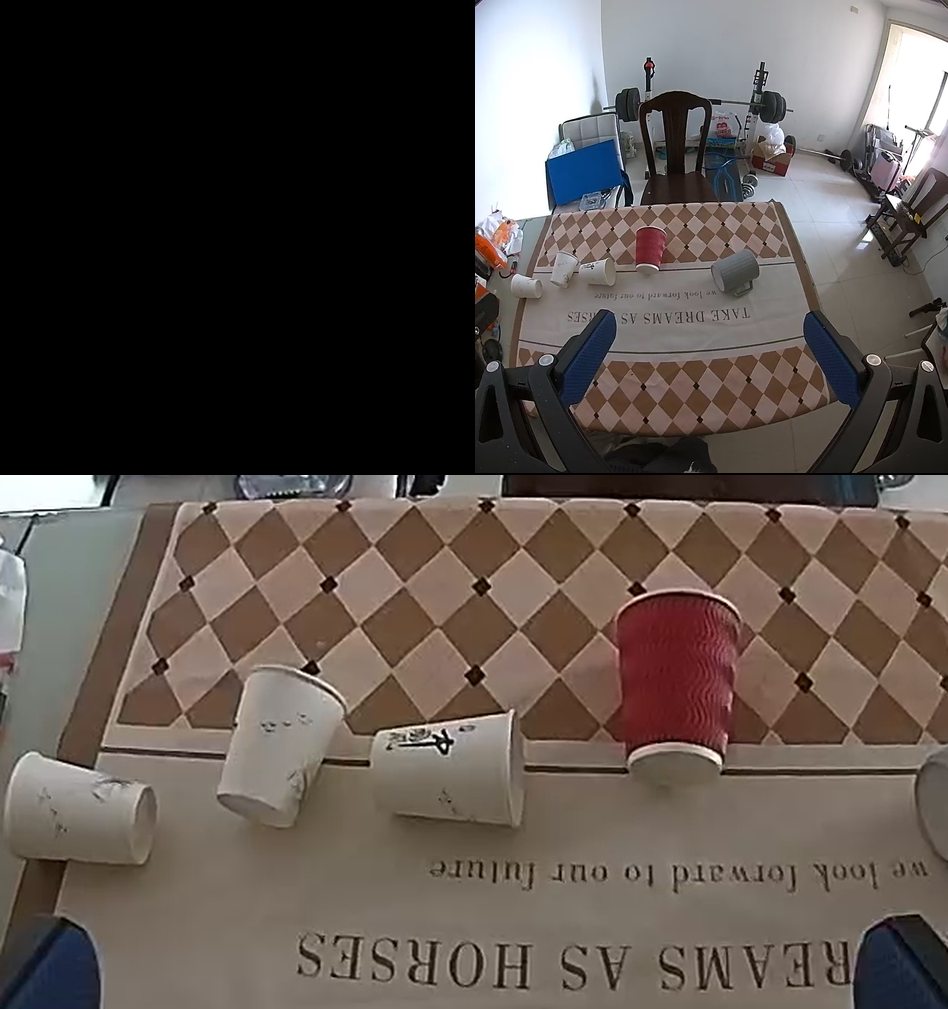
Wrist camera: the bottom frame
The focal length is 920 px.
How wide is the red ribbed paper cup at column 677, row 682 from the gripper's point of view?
7.5 cm
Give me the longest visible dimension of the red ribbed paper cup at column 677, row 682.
12.5 cm
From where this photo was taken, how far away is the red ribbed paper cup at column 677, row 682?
57.5 cm
